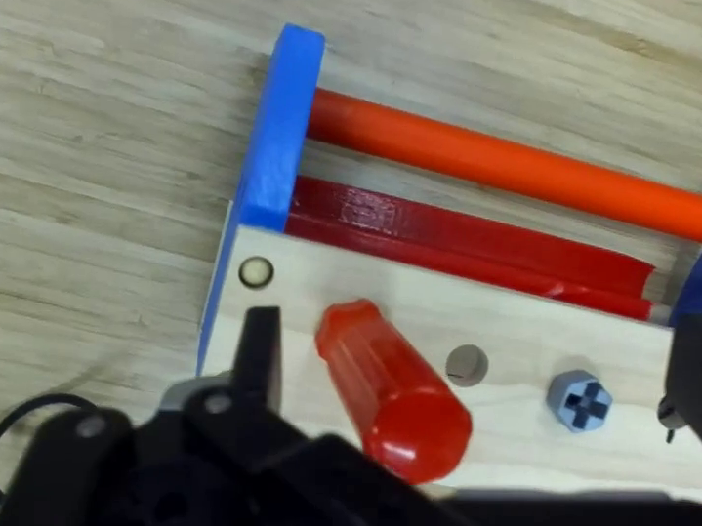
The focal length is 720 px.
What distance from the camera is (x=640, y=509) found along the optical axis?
0.312 feet

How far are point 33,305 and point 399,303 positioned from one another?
0.191 meters

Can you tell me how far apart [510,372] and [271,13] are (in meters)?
0.194

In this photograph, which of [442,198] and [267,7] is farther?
[442,198]

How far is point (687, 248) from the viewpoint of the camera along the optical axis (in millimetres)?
382

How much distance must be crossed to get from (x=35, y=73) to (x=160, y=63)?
5.3cm

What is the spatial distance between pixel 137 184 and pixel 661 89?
0.866ft

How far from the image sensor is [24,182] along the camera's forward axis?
31.8 cm

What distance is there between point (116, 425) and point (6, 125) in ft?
0.819

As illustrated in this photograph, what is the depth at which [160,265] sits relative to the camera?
334 mm

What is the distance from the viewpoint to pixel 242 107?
1.076 ft

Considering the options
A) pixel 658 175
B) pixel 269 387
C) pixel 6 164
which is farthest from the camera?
pixel 658 175

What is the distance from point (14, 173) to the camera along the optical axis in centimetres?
31.7

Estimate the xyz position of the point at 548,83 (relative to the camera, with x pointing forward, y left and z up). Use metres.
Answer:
(0.353, -0.097, 0.089)

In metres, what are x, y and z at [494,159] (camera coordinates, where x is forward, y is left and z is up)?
(0.278, -0.056, 0.040)

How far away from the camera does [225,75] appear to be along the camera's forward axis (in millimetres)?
324

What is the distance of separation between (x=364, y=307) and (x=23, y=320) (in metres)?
0.193

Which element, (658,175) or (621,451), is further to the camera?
(658,175)

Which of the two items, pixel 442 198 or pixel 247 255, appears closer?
pixel 247 255

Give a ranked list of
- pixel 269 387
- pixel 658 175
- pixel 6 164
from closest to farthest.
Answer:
pixel 269 387 → pixel 6 164 → pixel 658 175

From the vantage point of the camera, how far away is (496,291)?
0.756ft

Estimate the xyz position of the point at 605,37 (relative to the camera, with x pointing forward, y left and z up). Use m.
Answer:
(0.354, -0.126, 0.112)

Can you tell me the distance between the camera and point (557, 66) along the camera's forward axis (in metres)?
0.352
